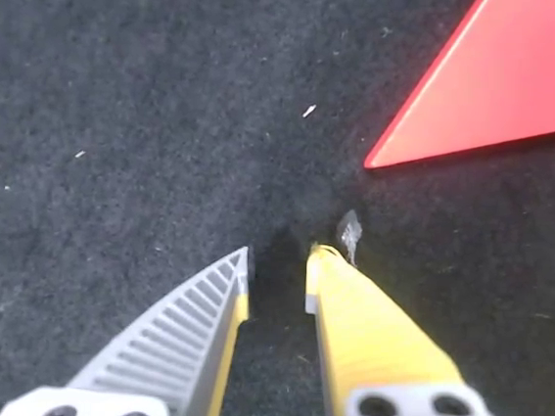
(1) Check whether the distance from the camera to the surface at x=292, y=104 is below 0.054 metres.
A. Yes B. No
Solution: B
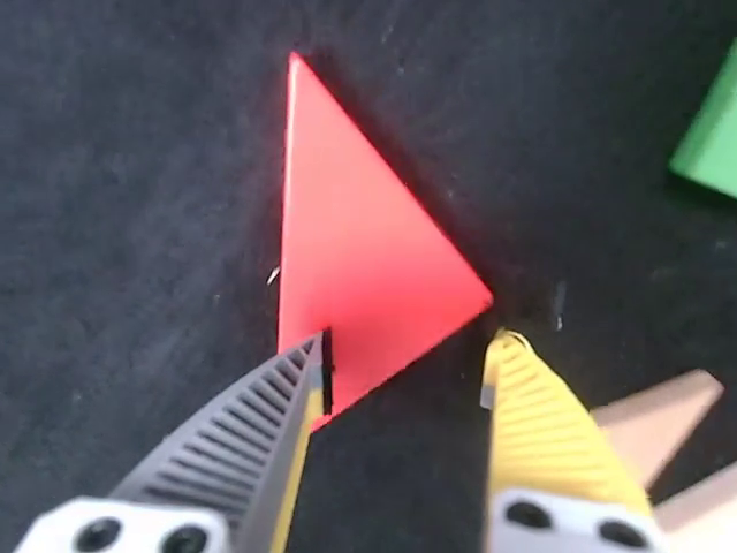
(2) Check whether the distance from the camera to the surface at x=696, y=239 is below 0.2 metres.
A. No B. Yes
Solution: B
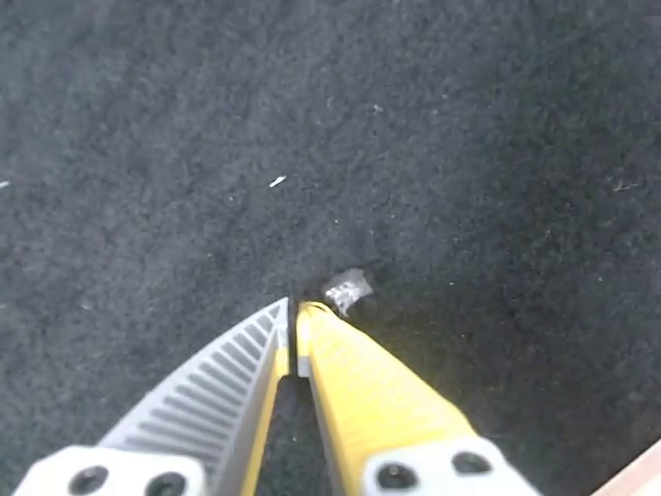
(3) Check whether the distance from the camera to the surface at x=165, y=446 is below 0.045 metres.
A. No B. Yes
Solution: A
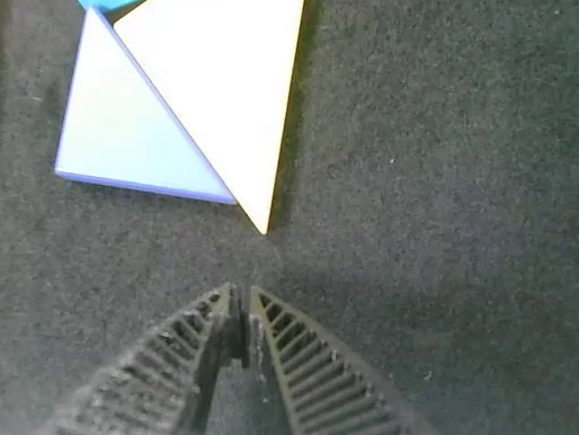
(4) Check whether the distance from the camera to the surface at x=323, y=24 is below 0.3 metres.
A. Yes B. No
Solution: A
